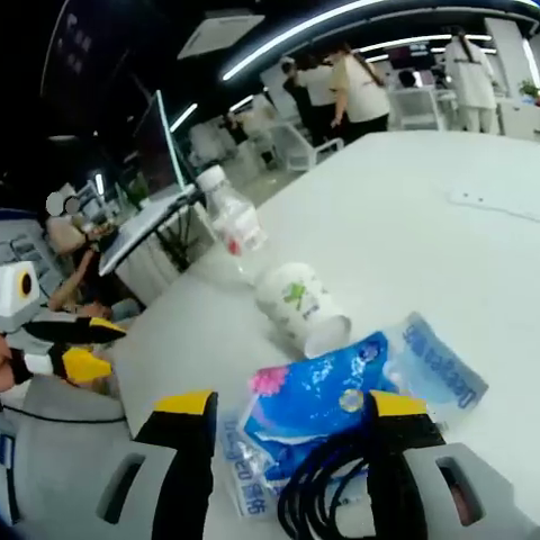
Treating the image as a 2D array with row 0 at the bottom, is the cup in a lower-numbered row than the bottle at 232,213?
yes
Viewed upside down, would the cup look lower in the photo than the bottle at 232,213?
no
